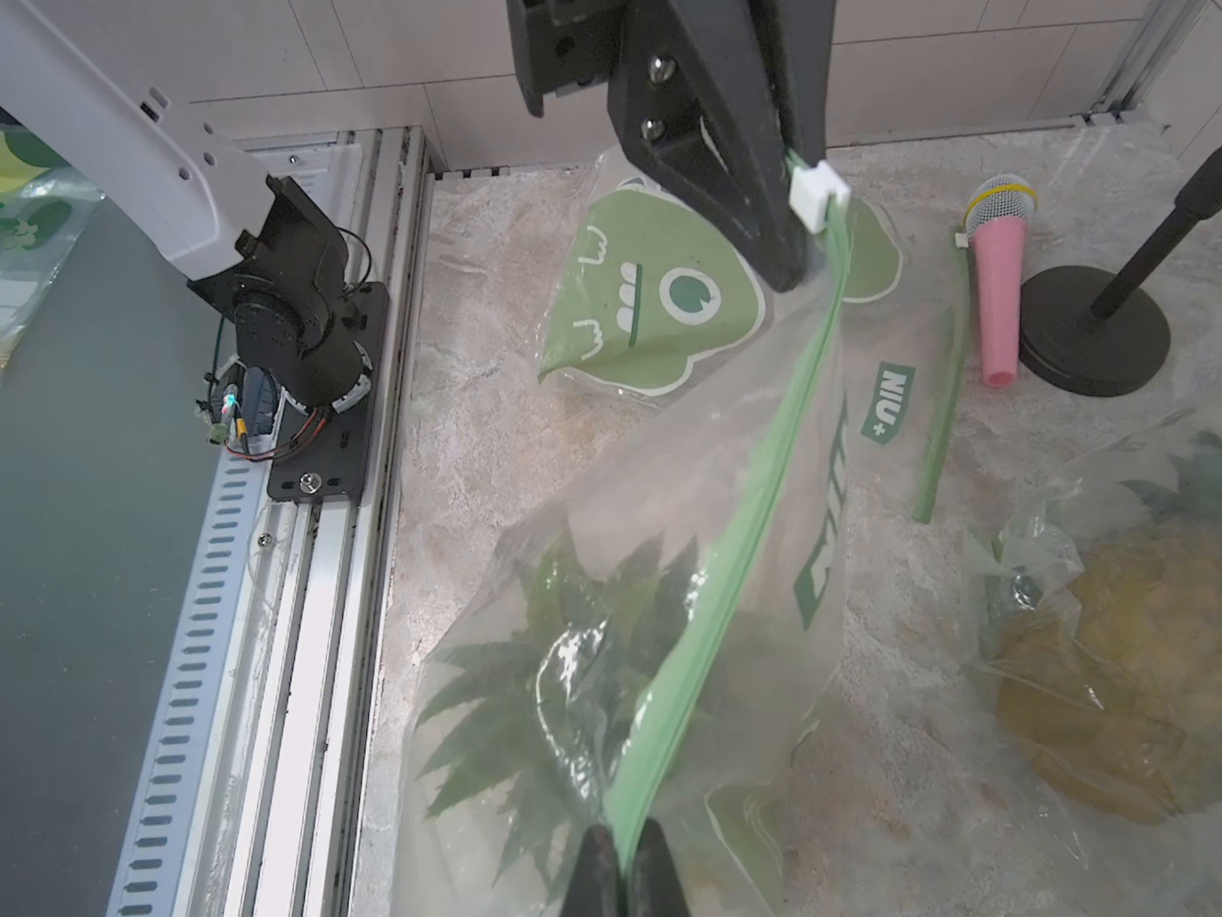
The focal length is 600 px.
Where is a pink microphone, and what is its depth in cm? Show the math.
Position in the image: (1002, 205)
Edge pixels: (982, 372), (1004, 174)
Size in the image = sqrt((1004 - 982)^2 + (372 - 174)^2) = 199 px
True size: about 16.1 cm
Distance from the camera = focal length * true size / size in the image = 600 * 16.1 / 199 = 48.5 cm
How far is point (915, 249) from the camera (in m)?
0.535
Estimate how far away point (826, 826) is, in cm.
35.4
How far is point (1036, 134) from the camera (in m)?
0.600
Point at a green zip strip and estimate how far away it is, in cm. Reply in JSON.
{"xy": [960, 298], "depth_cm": 50.2}
